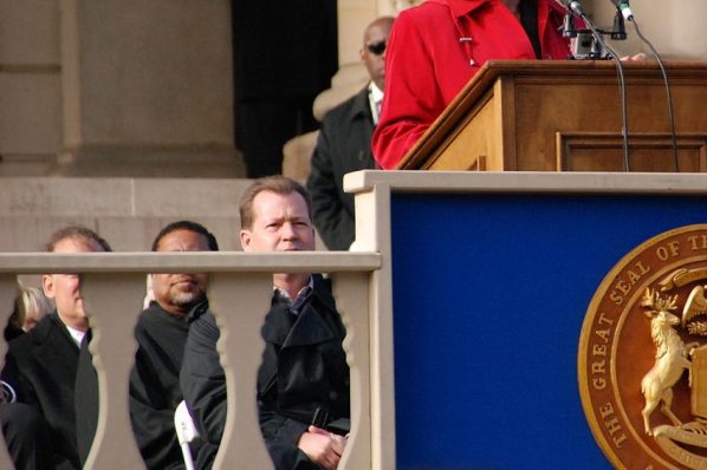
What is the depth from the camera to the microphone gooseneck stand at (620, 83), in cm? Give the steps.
Edge pixels: (584, 13), (629, 171)
Real size across the line of sight ≈ 39.7 cm
Size in the image = √((629 - 584)² + (171 - 13)²) = 164 px
Focal length ≈ 5150 px
Distance = focal length · real size / size in the image = 5150 · 39.7 / 164 = 1246.7 cm
